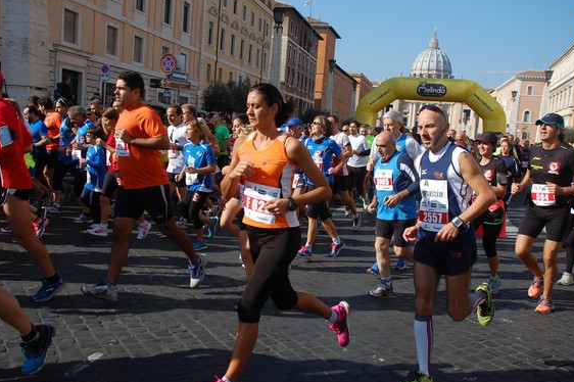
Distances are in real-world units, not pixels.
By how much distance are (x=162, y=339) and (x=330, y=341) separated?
1.34 meters

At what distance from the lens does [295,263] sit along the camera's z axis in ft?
24.7

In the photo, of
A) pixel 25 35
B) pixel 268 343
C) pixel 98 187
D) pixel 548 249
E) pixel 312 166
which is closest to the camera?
pixel 312 166

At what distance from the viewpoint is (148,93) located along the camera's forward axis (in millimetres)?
33986

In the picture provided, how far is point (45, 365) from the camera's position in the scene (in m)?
3.66

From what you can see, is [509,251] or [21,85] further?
[21,85]

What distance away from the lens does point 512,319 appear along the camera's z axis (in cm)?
553

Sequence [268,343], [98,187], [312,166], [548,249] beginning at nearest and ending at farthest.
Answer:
[312,166], [268,343], [548,249], [98,187]

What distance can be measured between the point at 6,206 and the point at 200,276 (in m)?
2.06

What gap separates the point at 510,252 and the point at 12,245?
25.4 feet

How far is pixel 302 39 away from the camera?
242 feet

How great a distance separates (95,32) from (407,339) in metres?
27.5

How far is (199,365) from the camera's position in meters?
3.85

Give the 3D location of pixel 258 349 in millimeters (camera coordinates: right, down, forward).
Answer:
(-216, 1223, 4208)

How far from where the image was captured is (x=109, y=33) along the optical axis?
29837 millimetres

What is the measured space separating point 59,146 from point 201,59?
32906 mm

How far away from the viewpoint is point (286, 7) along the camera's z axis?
2547 inches

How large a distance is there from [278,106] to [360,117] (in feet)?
79.5

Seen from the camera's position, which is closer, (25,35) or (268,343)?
(268,343)

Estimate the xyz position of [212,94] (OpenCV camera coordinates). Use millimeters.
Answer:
(-5496, -7164, 40614)

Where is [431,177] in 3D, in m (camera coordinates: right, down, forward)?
(1.05, -0.10, 3.98)

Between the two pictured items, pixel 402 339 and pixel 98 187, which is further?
pixel 98 187

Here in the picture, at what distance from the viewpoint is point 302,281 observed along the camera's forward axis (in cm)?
654
